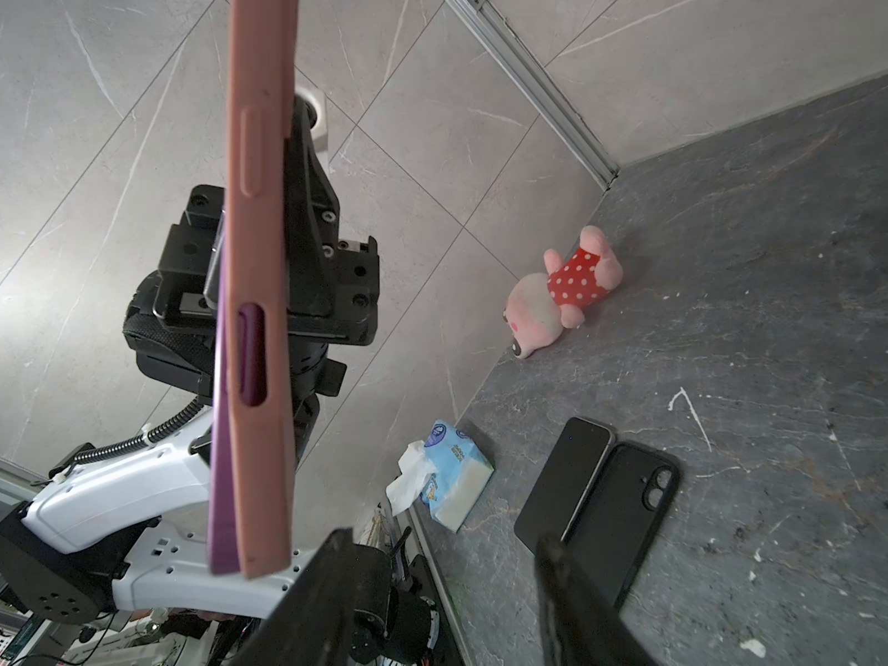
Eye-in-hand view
If the hand keeps moving straight where it points, how far until the fingertips are level with the pink phone case @ (253, 174)? Answer in a sentence.
For the fingertips to be even with the pink phone case @ (253, 174), the arm must advance 0.023 m.
how much sideways and how much vertical for the gripper to target the pink phone case @ (253, 174)
Answer in a sentence.
Pointing the fingers straight at the pink phone case @ (253, 174) calls for a shift of 0.043 m left and 0.081 m up.
